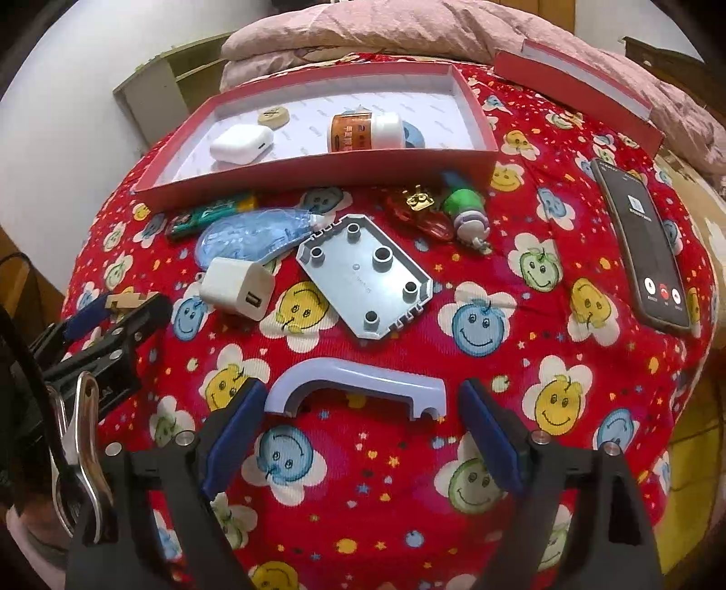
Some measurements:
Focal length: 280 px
Side to side, the width of the grey plate is about 0.045 m.
The lilac plastic handle has a depth from the camera of 0.104 m.
The photo places the grey plate at a depth of 0.137 m.
